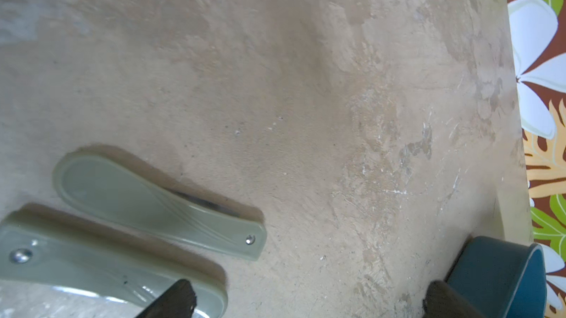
Prompt: What do the fingertips have to move, sideways, up/down and forward/back, to reach the grey-green plastic fruit knife at pixel (96, 185)?
(A) right 3.4 inches, then down 1.4 inches, then forward 0.8 inches
(B) left 3.4 inches, then up 1.4 inches, then forward 0.8 inches
(C) right 3.4 inches, then up 1.4 inches, then forward 0.8 inches
(D) left 3.4 inches, then down 1.4 inches, then forward 0.8 inches
Response: B

